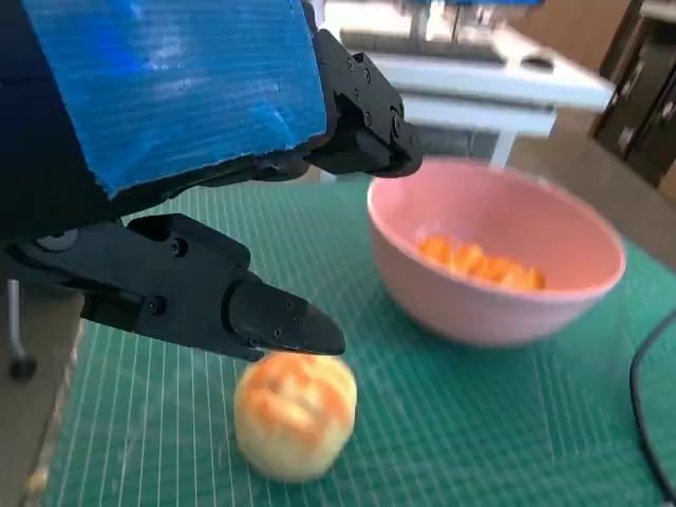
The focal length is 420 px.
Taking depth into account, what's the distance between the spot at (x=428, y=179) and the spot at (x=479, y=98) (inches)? About 30.2 in
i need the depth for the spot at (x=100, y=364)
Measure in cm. About 28.4 cm
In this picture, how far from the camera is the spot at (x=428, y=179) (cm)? About 38.5 cm
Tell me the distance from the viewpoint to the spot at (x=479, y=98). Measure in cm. About 102.7 cm
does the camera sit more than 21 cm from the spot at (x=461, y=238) Yes
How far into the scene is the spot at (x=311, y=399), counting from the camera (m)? About 0.215 m
